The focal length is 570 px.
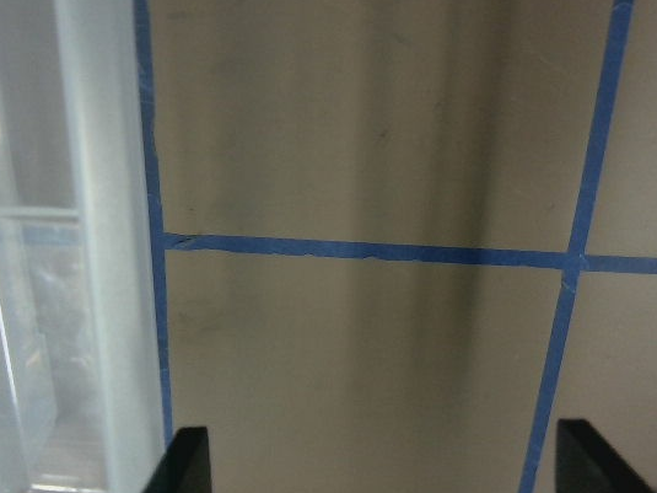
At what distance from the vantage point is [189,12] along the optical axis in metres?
0.278

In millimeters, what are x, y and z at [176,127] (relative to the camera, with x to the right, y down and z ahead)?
(-80, -62, 299)

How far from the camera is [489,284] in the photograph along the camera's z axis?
32.9 centimetres

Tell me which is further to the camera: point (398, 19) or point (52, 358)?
point (52, 358)

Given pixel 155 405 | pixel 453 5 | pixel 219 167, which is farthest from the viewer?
pixel 155 405

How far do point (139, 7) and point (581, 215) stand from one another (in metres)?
0.255

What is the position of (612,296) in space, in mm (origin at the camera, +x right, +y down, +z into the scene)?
(165, 29, 330)

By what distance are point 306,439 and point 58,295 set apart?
174 mm

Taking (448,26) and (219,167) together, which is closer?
(448,26)

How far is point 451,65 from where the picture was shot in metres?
0.286

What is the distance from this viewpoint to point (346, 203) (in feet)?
1.025

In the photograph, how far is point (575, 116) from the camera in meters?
0.293

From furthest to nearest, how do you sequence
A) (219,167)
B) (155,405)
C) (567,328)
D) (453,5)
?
1. (155,405)
2. (567,328)
3. (219,167)
4. (453,5)

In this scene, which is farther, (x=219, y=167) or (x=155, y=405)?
(x=155, y=405)

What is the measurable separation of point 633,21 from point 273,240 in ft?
0.707

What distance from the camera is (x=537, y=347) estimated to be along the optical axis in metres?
0.343

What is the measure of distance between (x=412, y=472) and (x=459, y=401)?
0.062 metres

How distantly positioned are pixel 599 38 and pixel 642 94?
1.48 inches

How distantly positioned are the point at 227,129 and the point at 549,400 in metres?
0.253

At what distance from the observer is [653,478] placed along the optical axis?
1.239 ft

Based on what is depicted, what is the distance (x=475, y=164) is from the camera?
0.996 ft

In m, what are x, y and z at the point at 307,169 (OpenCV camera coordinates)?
(-0.011, -0.042, 0.306)

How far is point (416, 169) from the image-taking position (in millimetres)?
305
